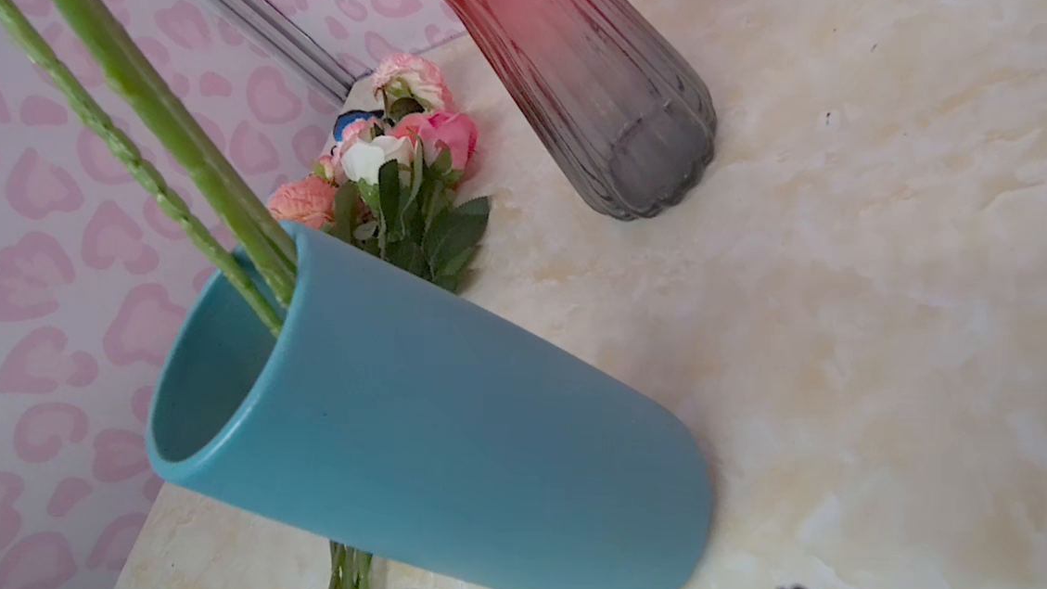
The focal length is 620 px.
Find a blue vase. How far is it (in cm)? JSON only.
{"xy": [401, 428], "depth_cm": 17.2}
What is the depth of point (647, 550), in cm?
25.7
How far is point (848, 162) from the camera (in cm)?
33.8
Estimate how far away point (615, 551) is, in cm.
24.5
